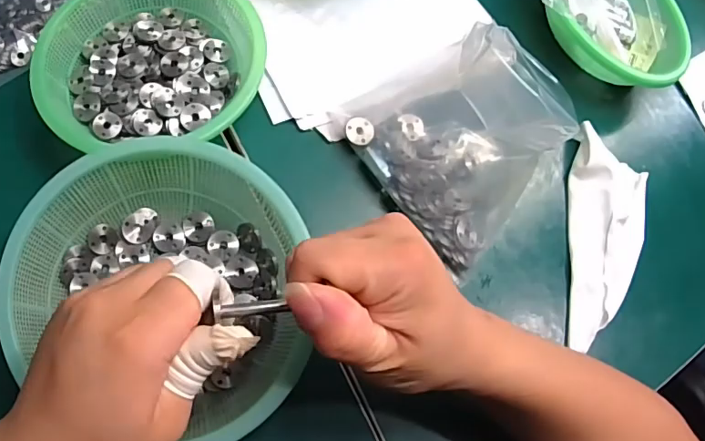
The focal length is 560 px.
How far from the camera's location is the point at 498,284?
0.402 m

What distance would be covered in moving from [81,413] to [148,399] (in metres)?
0.028

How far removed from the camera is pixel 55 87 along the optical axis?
355 mm

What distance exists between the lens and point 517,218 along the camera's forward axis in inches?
16.52

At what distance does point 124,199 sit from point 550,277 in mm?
315

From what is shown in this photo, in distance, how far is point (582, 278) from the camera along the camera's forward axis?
41.1cm

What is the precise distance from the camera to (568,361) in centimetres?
31.1

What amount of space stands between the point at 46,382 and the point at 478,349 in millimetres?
208

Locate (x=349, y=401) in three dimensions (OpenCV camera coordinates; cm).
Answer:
(0.1, 11.9, 35.6)

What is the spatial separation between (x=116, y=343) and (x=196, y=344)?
0.115 feet

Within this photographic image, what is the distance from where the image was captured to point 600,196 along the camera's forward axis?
1.408ft

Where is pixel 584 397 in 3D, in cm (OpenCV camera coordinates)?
(13.8, 9.8, 29.3)

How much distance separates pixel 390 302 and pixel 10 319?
0.714ft

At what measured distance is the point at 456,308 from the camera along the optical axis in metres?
0.256

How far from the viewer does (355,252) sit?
0.242 meters

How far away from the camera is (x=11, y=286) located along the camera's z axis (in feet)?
0.928

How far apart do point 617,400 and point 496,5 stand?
348 mm

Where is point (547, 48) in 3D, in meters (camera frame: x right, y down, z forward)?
(0.186, -0.158, 0.481)
